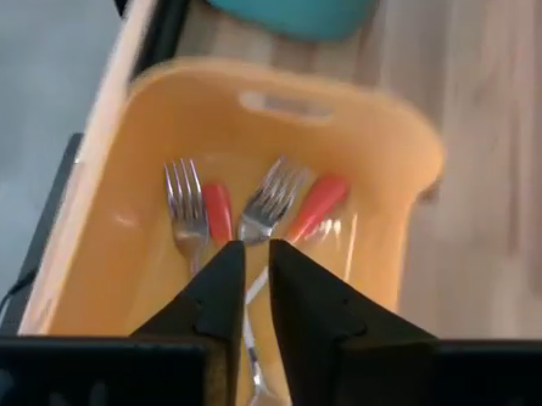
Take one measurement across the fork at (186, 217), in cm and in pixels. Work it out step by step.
Real span ≈ 2.0 cm
Edge pixels: (172, 220), (206, 214)
Apparent span = √((206 − 172)² + (220 − 214)²) = 35 px
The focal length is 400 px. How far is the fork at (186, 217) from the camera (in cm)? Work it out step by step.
Distance from the camera = focal length × real span / apparent span = 400 × 2.0 / 35 = 22.9 cm
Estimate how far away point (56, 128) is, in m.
1.23
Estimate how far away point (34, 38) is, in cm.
132.7
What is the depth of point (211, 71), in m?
0.18
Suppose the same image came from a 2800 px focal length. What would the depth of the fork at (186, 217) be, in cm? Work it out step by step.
Distance from the camera = focal length × real span / apparent span = 2800 × 2.0 / 35 = 160.0 cm
